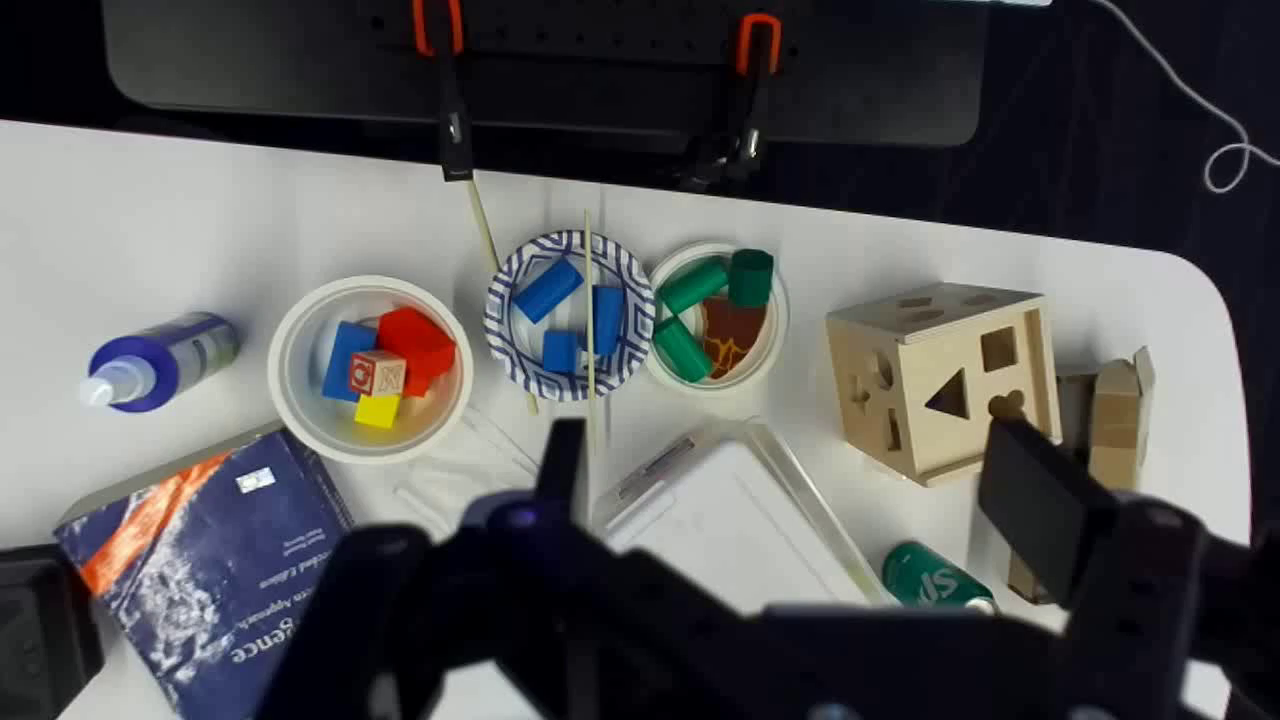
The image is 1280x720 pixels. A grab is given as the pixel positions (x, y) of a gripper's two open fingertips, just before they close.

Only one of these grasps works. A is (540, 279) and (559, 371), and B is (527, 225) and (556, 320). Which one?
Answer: B

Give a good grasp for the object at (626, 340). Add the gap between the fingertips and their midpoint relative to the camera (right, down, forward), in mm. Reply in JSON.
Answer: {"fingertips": [[559, 317], [561, 219]], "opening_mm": 88, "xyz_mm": [-78, -84, 661]}

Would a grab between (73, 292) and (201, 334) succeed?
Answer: No

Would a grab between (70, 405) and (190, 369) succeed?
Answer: Yes

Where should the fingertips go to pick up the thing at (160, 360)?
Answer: [[103, 320], [144, 432]]

